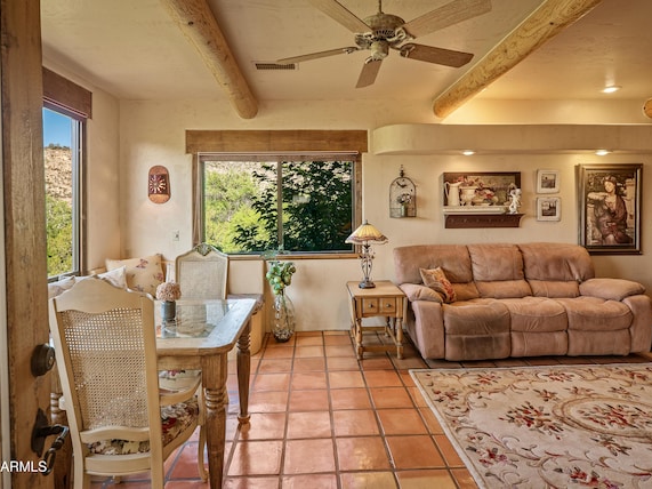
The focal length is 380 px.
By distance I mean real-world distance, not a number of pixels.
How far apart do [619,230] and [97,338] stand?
17.6 ft

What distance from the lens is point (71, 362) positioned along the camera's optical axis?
4.78 feet

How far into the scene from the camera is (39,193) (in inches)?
37.2

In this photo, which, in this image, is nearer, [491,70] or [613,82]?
[491,70]

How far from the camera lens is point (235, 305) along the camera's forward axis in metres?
2.50

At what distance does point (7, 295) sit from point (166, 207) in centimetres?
382

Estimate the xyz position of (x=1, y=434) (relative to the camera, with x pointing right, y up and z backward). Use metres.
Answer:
(-0.69, -0.41, -0.83)

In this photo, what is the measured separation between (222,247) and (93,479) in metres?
2.80

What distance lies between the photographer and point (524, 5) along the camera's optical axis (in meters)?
2.50

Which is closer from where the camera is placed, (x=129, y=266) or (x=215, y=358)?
(x=215, y=358)

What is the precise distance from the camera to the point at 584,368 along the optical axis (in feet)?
10.9

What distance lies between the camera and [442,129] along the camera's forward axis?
13.7ft

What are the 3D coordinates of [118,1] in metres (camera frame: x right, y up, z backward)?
(-1.33, 1.55, -2.46)

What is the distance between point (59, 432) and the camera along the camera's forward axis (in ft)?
3.06

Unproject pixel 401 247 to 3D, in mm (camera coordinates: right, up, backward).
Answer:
(850, -32, -4303)

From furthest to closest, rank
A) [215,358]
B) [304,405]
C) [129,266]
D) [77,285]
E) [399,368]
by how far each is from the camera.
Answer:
[129,266] > [399,368] > [304,405] > [215,358] > [77,285]

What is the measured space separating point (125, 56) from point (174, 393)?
2.97 m

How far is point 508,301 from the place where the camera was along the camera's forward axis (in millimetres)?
3742

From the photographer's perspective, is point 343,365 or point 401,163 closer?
point 343,365

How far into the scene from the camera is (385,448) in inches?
88.6

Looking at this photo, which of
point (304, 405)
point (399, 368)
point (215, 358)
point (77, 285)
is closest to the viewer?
point (77, 285)

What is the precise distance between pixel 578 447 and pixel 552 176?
3296 millimetres

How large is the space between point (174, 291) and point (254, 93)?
9.13ft
